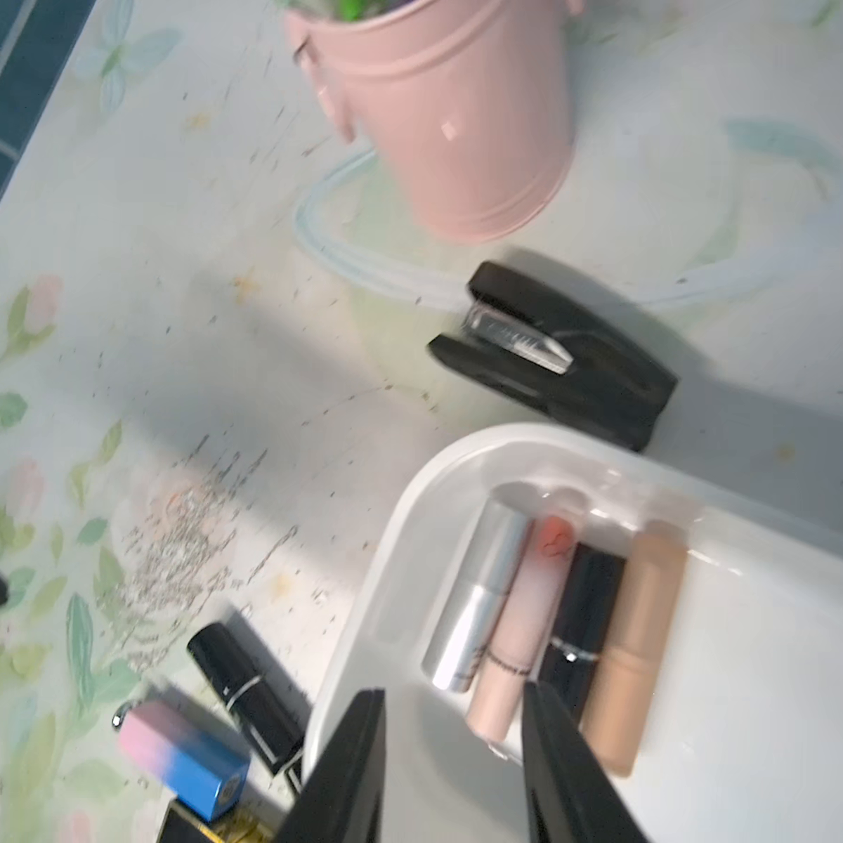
Q1. Using clock directions with 12 straight ahead, is the beige lipstick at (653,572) nearer 9 o'clock or 3 o'clock for someone in front of the camera facing it?
A1. 9 o'clock

Q2. Is the pixel column number of the beige lipstick lower than that of the image's centre column?
A2. no

